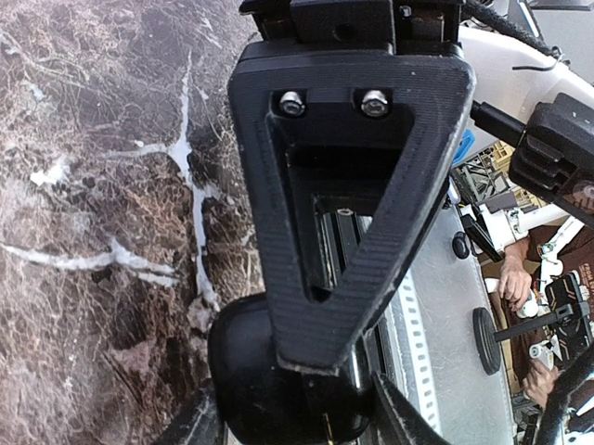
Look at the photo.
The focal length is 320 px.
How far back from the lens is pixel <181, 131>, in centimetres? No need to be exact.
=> about 16 cm
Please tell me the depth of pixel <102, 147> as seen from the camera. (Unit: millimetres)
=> about 124 mm
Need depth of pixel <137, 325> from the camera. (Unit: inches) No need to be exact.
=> about 4 in
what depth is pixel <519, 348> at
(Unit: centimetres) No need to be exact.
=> about 66 cm
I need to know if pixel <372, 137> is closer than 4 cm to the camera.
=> no
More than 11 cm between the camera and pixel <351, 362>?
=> no
